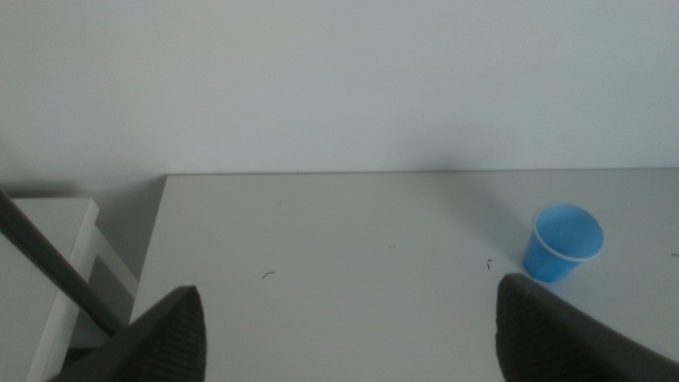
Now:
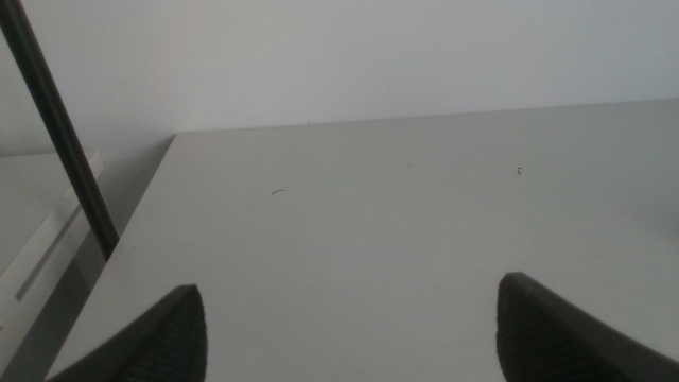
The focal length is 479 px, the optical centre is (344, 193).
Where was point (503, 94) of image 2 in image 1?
[492, 156]
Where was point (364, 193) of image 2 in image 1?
[350, 285]
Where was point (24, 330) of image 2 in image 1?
out of view
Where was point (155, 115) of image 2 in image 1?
[145, 159]
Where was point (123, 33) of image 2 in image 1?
[106, 98]
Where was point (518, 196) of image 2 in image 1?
[487, 301]
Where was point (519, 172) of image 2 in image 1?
[493, 264]
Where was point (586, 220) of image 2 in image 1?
hidden
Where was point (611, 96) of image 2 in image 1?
[596, 160]
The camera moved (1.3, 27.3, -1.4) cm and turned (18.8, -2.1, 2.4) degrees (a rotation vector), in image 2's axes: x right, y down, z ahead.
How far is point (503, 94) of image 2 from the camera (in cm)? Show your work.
In image 1: (492, 156)
Lens distortion: small
With the camera's turn undone = (492, 156) rotated by (-18.8, 2.1, -2.4) degrees = (518, 309)
Shift in y = 309 - 94 = 215 px
Pixels from centre = 309 - 193 = 116 px
Depth = (focal length · move down - pixels from centre · move ahead) / shift = (479 · 27.3 - 116 · (-1.4)) / 215 = (13076.7 - (-162.4)) / 215 = 13239.1 / 215 = 61.6 cm
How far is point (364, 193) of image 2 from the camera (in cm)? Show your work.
In image 1: (350, 285)
Lens distortion: small
With the camera's turn undone = (350, 285) rotated by (-18.8, 2.1, -2.4) degrees = (378, 465)
Shift in y = 465 - 193 = 272 px
Pixels from centre = 465 - 193 = 272 px
Depth = (focal length · move down - pixels from centre · move ahead) / shift = (479 · 27.3 - 272 · (-1.4)) / 272 = (13076.7 - (-380.8)) / 272 = 13457.5 / 272 = 49.5 cm
